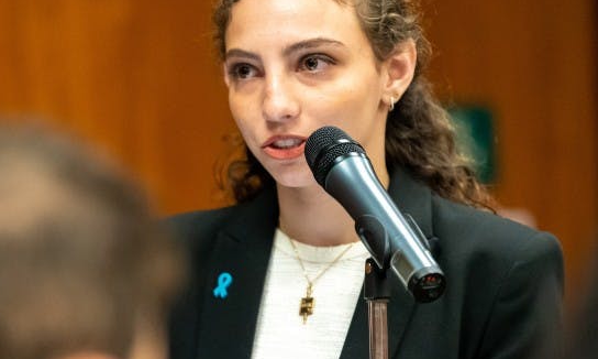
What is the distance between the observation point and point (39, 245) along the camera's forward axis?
240 centimetres

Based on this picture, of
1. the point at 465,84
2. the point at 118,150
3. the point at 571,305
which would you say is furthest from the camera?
the point at 465,84

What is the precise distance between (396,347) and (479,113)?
29.1 feet

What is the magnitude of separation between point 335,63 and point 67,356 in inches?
134

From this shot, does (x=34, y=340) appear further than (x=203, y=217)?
No

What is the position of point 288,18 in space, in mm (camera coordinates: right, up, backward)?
(-20, 314, -5780)

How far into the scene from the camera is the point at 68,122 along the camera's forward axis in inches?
417

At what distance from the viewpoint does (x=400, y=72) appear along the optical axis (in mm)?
6162

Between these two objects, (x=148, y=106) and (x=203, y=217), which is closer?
(x=203, y=217)

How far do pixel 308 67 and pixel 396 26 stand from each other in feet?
1.14

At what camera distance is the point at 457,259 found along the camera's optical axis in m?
5.71

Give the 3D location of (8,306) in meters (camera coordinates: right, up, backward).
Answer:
(-0.23, -0.10, -2.38)

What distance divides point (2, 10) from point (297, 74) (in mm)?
4656

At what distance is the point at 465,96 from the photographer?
1449cm

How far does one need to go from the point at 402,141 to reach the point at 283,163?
610mm

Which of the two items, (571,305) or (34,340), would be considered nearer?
(571,305)

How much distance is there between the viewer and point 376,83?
5.97 m

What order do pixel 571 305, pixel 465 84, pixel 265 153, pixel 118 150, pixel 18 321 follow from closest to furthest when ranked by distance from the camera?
1. pixel 571 305
2. pixel 18 321
3. pixel 265 153
4. pixel 118 150
5. pixel 465 84

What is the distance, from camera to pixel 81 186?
250 centimetres

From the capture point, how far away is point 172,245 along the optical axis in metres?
2.69

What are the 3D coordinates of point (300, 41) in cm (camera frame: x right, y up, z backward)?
(0, 27, -573)

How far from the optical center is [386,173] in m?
6.15
